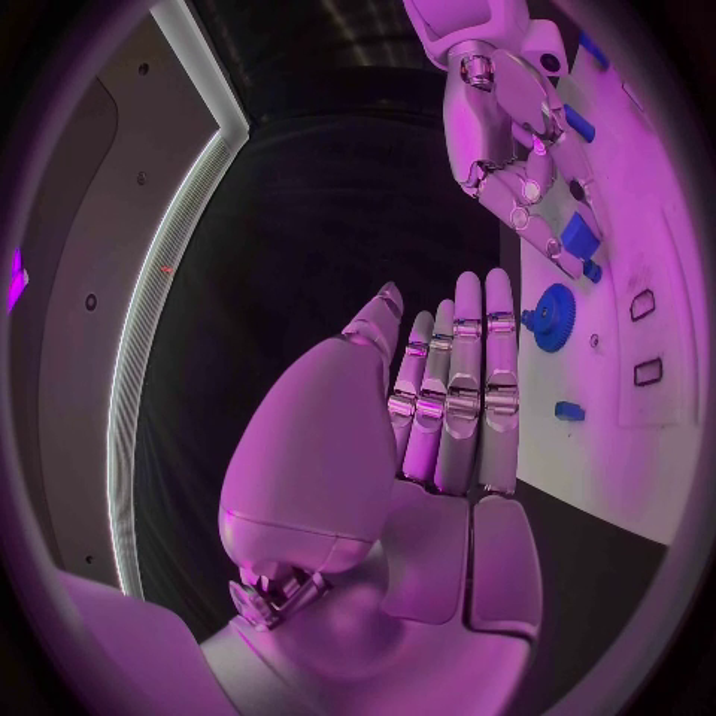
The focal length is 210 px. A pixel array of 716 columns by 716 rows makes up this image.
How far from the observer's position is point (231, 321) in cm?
76.8

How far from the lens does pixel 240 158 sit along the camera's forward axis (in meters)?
1.264

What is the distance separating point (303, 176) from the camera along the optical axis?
0.882 m

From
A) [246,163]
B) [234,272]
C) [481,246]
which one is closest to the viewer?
[481,246]

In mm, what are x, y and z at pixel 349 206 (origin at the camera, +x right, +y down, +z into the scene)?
(-47, -496, 740)

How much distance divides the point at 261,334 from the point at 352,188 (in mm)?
619

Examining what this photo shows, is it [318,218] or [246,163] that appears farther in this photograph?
[246,163]

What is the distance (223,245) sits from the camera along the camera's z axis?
0.944 metres

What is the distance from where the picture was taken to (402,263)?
2.061ft

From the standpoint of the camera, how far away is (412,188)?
68.6 centimetres

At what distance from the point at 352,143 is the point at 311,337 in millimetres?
900

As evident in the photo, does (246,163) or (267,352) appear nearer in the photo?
(267,352)

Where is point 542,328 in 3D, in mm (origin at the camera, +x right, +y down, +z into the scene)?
(200, -26, 171)

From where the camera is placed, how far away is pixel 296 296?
70.2 centimetres

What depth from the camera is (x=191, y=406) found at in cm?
73.1

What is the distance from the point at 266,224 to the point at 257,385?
650 millimetres

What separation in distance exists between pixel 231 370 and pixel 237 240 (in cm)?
59.8

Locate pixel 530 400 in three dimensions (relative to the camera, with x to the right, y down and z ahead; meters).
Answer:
(0.201, 0.040, 0.189)

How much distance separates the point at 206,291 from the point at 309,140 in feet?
3.180

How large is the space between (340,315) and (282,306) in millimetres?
238

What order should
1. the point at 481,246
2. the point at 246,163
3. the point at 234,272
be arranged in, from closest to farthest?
the point at 481,246
the point at 234,272
the point at 246,163

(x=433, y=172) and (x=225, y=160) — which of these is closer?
(x=433, y=172)

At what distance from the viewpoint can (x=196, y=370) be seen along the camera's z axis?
2.535 feet
